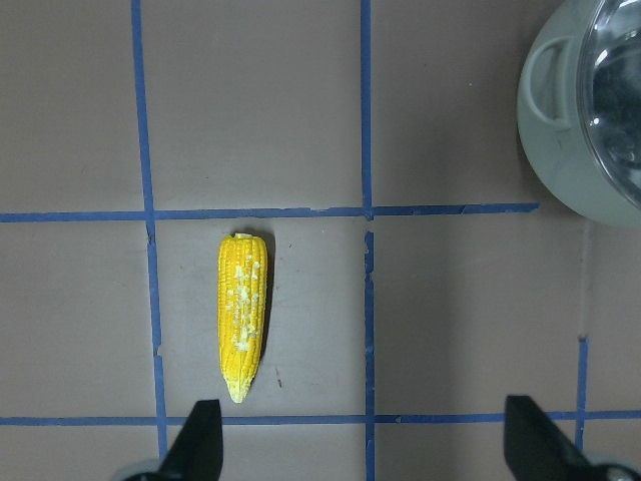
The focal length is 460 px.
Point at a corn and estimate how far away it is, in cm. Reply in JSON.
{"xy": [243, 251], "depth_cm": 47.3}
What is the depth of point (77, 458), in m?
0.546
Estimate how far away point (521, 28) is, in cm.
48.1
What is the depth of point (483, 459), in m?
0.539
